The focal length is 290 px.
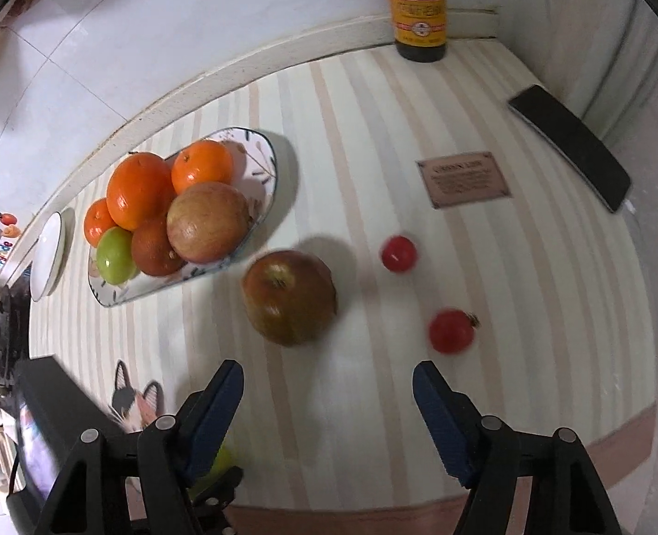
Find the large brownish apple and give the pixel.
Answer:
(288, 297)

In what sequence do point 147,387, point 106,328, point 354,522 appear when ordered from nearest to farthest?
point 354,522
point 147,387
point 106,328

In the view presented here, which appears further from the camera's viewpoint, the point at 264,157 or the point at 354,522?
the point at 264,157

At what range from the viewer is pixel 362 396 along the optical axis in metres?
0.191

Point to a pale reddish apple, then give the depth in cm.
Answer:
(208, 221), 18.7 cm

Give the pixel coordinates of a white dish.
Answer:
(48, 253)

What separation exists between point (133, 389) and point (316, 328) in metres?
0.236

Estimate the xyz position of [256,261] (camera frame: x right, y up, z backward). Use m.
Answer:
(-0.047, 0.005, -0.183)

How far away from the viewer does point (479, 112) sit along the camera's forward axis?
228mm

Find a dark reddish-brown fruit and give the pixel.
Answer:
(155, 252)

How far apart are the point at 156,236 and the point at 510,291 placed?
28.4 cm

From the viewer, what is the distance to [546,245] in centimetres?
18.5

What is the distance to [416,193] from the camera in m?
0.221

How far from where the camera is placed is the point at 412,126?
23.9 cm

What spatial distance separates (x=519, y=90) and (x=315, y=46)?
248mm

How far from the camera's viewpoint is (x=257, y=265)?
179 mm

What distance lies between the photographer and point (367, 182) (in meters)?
0.233

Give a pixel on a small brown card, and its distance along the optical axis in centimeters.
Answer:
(463, 178), 21.5 centimeters

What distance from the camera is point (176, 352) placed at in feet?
0.777

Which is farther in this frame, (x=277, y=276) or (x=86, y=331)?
(x=86, y=331)

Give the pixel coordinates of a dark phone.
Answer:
(570, 146)

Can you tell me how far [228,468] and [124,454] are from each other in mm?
155

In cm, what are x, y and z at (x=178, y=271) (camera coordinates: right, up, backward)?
(-13.9, -0.2, -24.0)
